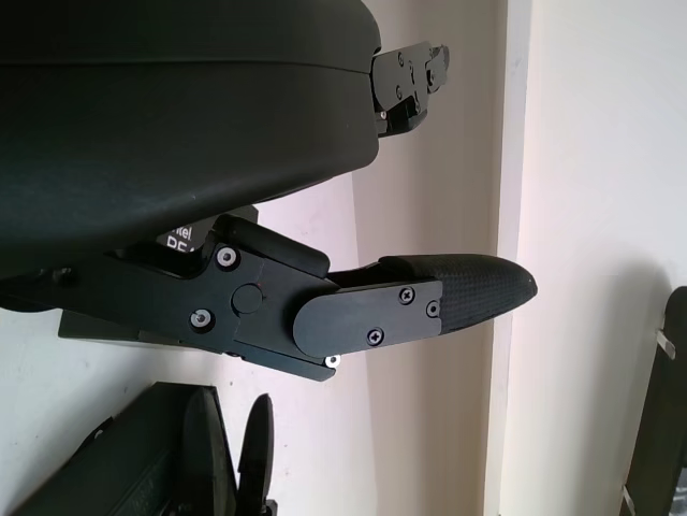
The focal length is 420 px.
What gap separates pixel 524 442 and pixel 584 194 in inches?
16.22

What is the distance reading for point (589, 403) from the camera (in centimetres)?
65.4

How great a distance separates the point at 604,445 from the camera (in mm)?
674

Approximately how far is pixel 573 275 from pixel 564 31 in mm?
318

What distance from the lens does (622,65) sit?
50.8cm

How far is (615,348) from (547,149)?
318 mm

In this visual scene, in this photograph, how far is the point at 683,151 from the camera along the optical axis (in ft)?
1.737

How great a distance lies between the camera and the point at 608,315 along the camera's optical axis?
607mm

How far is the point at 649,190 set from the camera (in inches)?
21.60

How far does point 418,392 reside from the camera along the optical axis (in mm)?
683

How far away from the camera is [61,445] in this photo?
7.06 inches

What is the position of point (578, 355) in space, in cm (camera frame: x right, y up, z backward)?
(35.6, -15.2, -63.0)

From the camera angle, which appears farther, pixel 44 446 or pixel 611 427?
pixel 611 427

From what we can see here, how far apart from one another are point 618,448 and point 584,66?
588mm

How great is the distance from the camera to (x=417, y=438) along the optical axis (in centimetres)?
71.3

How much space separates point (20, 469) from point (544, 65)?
0.607 meters

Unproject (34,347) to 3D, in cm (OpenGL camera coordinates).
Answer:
(-12.4, -3.8, -16.8)

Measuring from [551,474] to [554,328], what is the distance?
278mm

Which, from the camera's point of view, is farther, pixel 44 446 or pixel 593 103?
pixel 593 103

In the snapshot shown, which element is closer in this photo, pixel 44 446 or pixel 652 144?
pixel 44 446

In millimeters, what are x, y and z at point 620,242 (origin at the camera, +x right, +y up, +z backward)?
(383, 17, -574)
